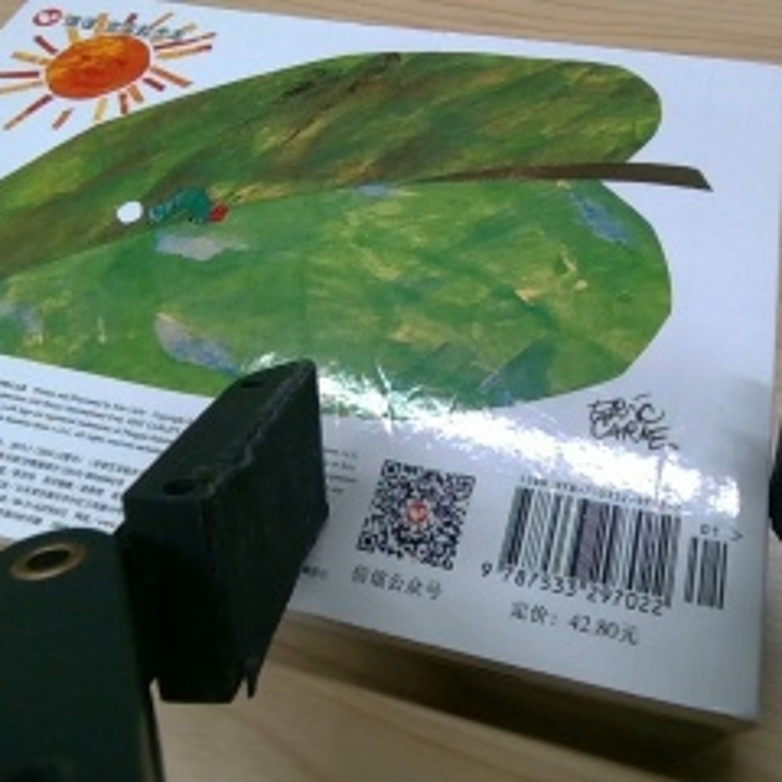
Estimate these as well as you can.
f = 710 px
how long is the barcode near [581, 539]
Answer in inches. 0.8 in
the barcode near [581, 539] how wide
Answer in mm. 11 mm
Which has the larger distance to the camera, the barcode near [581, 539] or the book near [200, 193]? The book
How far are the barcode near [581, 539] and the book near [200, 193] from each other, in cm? 10.0 cm
